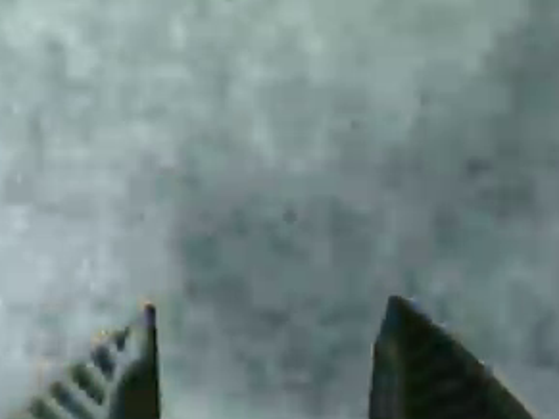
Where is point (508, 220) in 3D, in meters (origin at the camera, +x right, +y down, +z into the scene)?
(0.032, 0.002, 0.122)

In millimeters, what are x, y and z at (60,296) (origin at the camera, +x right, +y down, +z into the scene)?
(-33, 13, 127)

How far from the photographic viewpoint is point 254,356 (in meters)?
0.126

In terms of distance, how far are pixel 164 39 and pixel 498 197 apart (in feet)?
0.169

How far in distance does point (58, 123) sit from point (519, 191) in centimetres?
6.6

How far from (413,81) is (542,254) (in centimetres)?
3.0

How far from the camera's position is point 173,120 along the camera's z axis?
12.3 cm

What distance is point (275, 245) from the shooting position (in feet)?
0.408

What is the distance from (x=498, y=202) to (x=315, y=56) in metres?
0.032

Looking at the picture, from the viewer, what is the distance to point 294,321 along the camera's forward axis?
12.5 cm

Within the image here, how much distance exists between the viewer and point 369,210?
123 millimetres

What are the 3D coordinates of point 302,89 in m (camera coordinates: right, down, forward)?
(0.003, -0.017, 0.122)

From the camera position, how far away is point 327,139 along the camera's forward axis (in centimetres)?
12.2

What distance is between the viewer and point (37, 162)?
12.5 cm

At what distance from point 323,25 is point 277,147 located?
0.018 metres

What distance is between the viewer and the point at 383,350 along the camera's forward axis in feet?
0.380

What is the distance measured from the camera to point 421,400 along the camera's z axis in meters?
0.105
